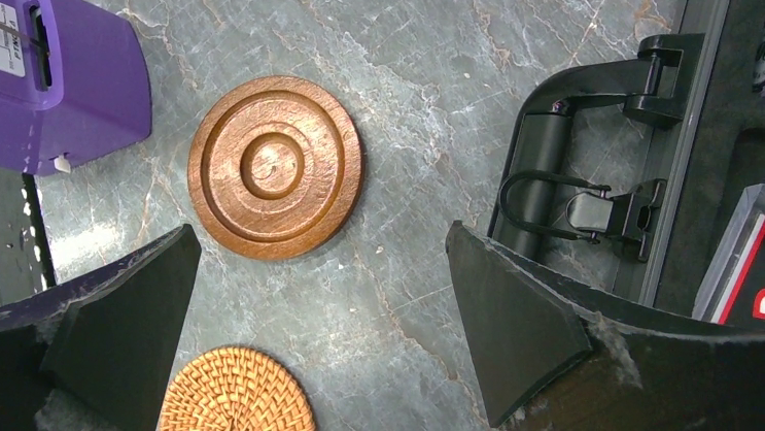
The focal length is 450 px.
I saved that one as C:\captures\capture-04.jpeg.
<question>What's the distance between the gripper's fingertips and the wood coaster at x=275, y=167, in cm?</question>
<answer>12</answer>
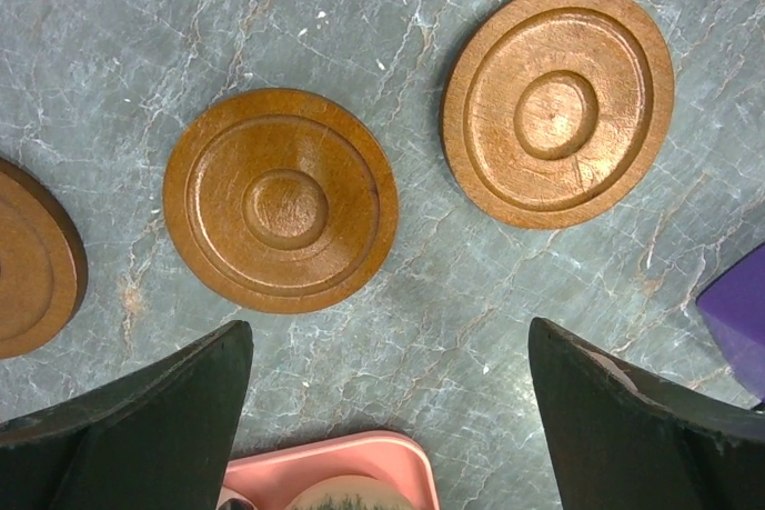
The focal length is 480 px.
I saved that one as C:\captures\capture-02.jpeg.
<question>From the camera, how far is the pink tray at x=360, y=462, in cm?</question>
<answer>30</answer>
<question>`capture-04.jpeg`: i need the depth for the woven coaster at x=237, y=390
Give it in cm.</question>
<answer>26</answer>
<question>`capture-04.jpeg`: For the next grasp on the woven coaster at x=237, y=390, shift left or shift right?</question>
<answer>left</answer>
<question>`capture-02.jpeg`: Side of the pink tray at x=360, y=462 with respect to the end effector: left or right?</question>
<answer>left</answer>
